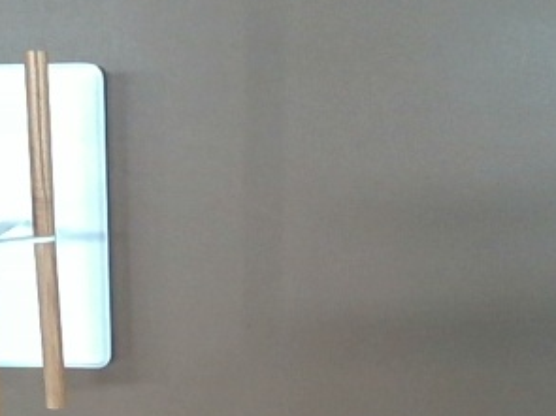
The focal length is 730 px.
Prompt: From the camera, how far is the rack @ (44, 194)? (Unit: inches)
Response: 18.3 in

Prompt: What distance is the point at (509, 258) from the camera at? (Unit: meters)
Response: 0.595 m

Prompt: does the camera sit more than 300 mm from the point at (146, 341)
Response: yes

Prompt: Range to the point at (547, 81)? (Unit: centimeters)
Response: 58.4 cm

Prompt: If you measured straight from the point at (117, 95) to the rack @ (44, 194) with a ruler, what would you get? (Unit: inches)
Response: 5.0 in

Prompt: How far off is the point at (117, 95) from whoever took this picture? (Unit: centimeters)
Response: 56.4 cm

